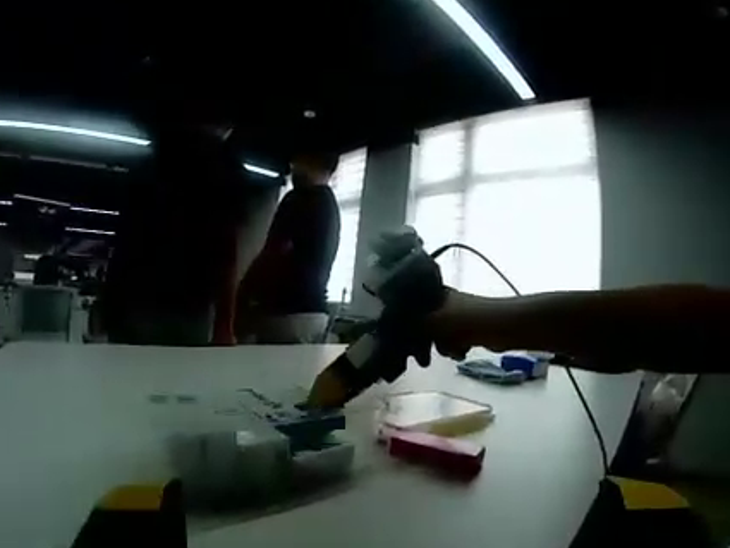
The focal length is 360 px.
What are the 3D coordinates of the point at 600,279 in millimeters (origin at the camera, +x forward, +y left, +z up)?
(2097, -1585, 2)

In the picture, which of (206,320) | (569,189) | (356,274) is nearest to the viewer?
(206,320)

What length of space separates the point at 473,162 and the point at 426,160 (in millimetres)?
536

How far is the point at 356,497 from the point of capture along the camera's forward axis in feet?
0.95

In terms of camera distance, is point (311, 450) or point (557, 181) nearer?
point (311, 450)

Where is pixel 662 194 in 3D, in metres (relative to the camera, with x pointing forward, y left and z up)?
(1.792, -1.952, 0.603)

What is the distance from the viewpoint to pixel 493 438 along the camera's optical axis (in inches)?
18.07

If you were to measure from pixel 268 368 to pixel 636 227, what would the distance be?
237.6 centimetres

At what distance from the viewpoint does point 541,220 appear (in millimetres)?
2491

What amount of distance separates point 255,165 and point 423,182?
2671mm

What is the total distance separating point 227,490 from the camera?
0.823ft

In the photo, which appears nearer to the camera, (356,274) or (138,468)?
(138,468)

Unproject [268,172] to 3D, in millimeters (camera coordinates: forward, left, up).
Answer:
(4993, 1395, 1472)

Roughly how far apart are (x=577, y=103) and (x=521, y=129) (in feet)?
1.81

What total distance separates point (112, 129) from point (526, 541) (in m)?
4.78

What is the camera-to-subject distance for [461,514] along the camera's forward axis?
0.26 m

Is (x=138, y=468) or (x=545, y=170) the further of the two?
(x=545, y=170)

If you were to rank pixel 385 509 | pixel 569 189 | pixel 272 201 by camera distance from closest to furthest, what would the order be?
pixel 385 509, pixel 569 189, pixel 272 201

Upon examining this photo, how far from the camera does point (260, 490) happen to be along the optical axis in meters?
0.27

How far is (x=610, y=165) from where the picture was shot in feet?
6.87

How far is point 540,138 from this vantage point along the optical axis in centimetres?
255.0

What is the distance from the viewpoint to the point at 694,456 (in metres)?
1.42

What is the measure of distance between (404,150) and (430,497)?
362.7 cm
